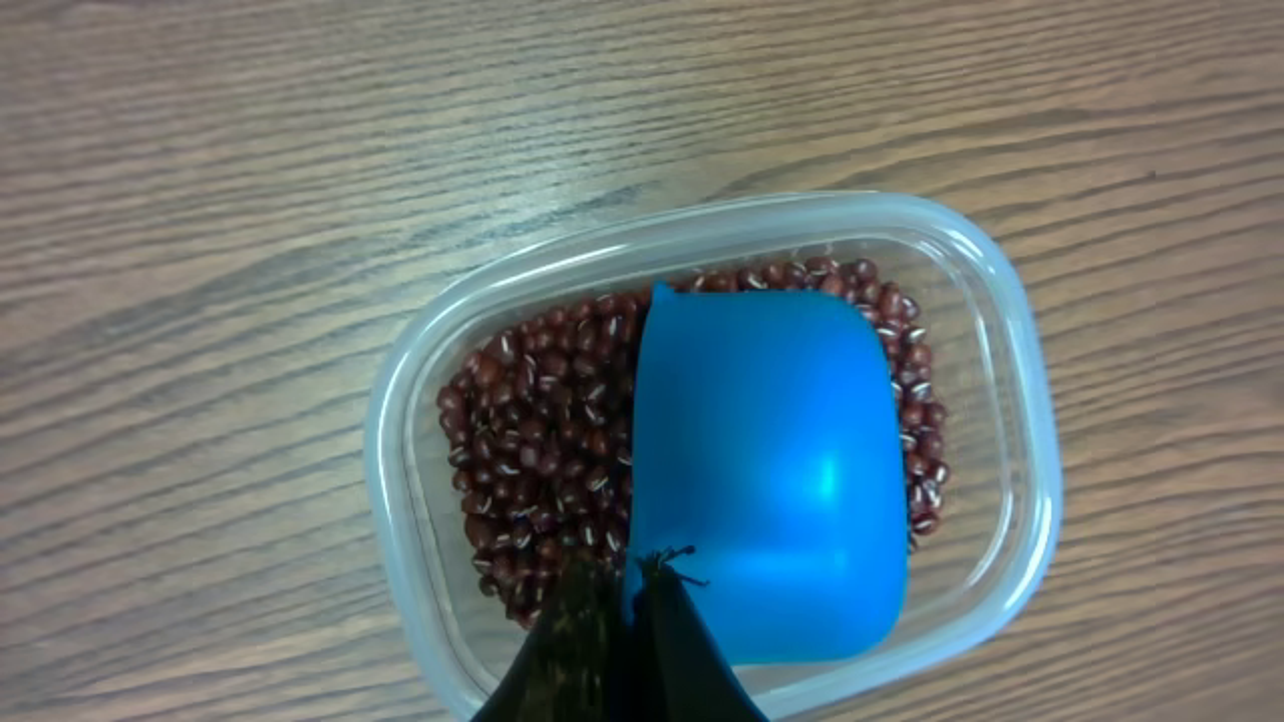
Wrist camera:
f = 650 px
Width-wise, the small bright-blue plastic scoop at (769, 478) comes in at 0.05 meters.
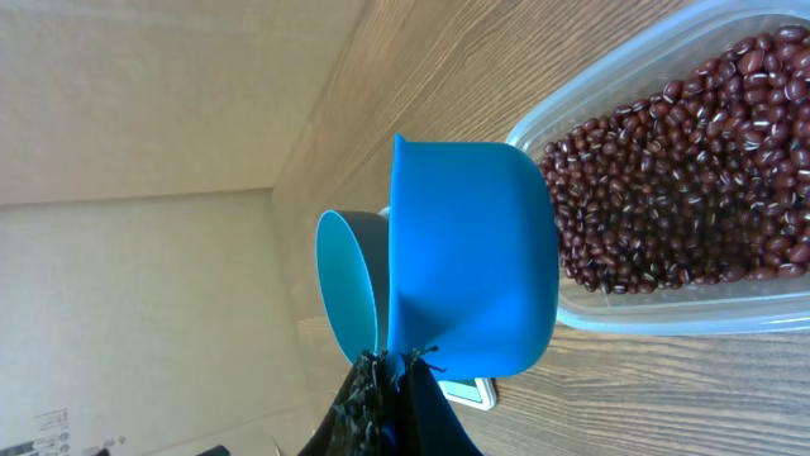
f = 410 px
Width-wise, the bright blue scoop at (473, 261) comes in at 0.05 meters.
